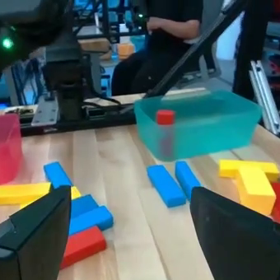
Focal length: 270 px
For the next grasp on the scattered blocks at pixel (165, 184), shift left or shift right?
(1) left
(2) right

2

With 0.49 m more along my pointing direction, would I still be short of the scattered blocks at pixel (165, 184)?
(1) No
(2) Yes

1

